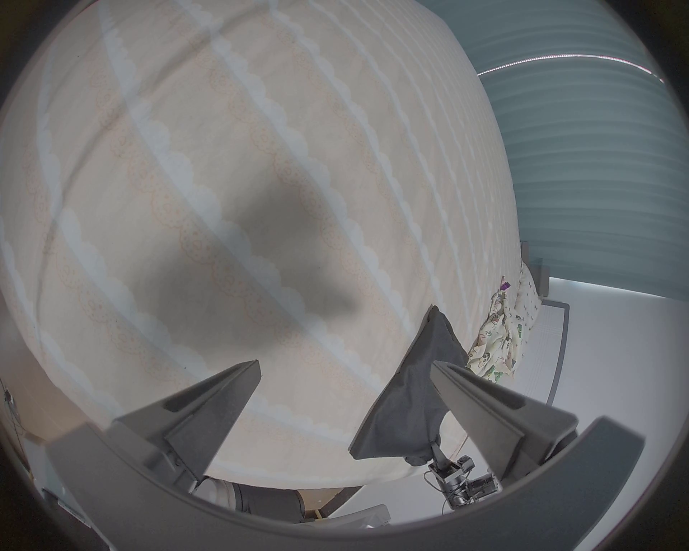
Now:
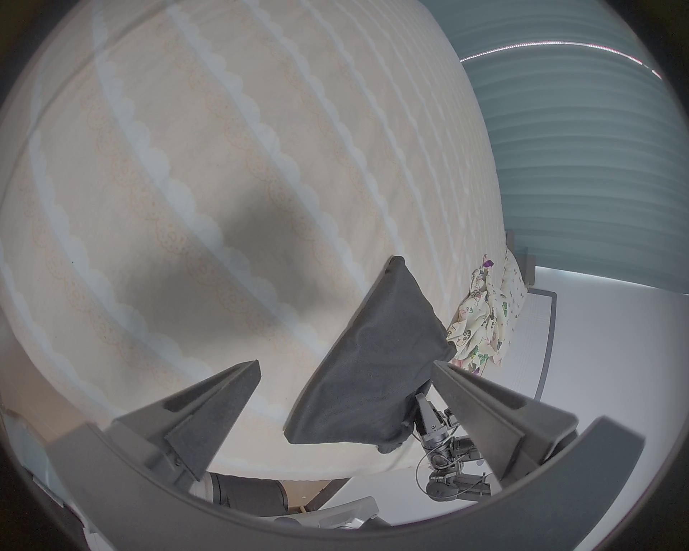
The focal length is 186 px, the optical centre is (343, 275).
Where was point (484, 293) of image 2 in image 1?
[501, 317]
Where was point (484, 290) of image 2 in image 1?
[502, 313]
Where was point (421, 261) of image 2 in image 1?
[454, 304]
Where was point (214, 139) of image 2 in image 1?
[313, 242]
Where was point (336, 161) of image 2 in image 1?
[402, 242]
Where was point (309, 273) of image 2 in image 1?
[381, 338]
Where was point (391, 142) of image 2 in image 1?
[438, 207]
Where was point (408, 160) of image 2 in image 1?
[450, 219]
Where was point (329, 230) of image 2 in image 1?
[395, 303]
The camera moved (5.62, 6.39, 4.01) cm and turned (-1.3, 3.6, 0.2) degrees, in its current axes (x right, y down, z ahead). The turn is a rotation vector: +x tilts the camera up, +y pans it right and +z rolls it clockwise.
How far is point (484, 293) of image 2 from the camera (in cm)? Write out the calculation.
Match in image 1: (501, 317)
Lens distortion: too large to triangulate
Depth ≈ 45.8 cm
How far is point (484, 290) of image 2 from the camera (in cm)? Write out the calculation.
Match in image 1: (502, 313)
Lens distortion: too large to triangulate
Depth ≈ 47.7 cm
